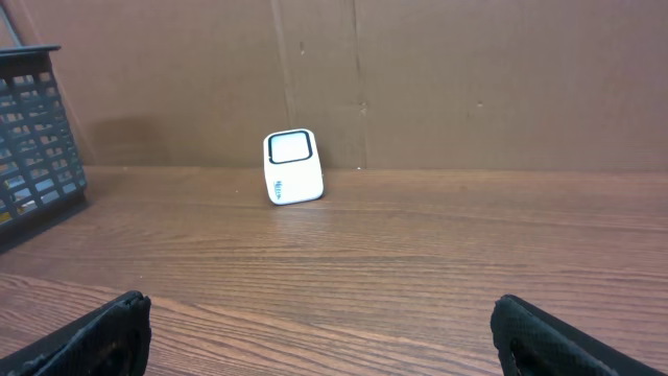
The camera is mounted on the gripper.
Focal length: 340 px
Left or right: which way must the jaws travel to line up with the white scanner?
left

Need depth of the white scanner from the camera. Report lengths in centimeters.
53.6 centimeters

